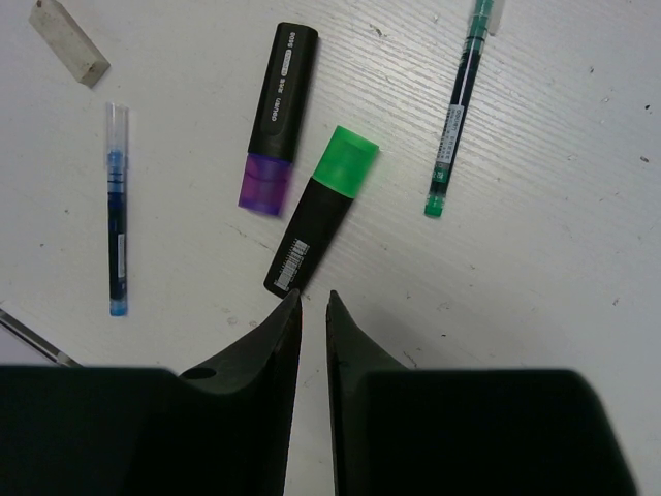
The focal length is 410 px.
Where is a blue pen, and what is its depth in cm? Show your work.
Pixel: (119, 207)
Edges: (117, 105), (117, 315)
Size in the image = 315 - 105 = 210 px
Real size ≈ 14.0 cm
Depth = focal length × real size / size in the image = 410 × 14.0 / 210 = 27.3 cm
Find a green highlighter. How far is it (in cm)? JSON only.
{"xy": [321, 223], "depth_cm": 22.9}
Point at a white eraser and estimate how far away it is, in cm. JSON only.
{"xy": [67, 38], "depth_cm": 25.0}
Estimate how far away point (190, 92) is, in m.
0.249
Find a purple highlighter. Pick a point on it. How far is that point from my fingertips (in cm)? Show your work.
Where the fingertips would meet: pixel (313, 299), depth ≈ 14.9 cm
Purple highlighter: pixel (277, 119), depth ≈ 22.4 cm
Forward = object depth - fingertip depth = 22.4 - 14.9 = 7.5 cm
Right of the fingertips ≈ -2.3 cm
Down from the fingertips ≈ -9.1 cm
Straight-line distance = √(forward² + right² + down²) = √(7.5² + (-2.3)² + (-9.1)²) = 12.0 cm
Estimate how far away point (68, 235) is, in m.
0.286
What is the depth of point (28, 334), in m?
0.309
